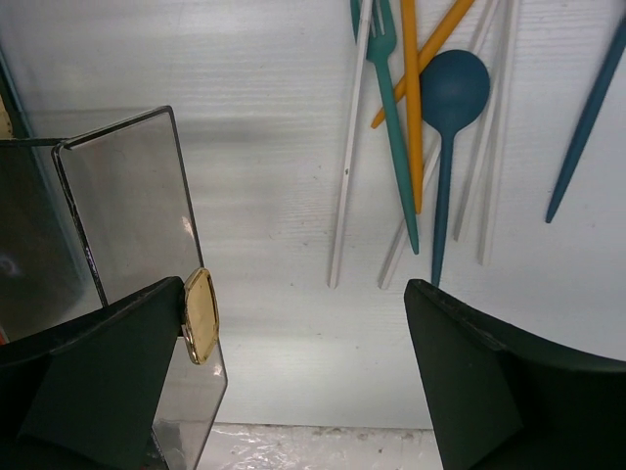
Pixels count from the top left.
Checking the point at (384, 36) against the point at (619, 323), the farther from the camera turns out to be the point at (619, 323).
The point at (193, 61) and the point at (384, 36) sit about 12 centimeters from each other.
The depth of the point at (326, 165) is 26 centimeters.
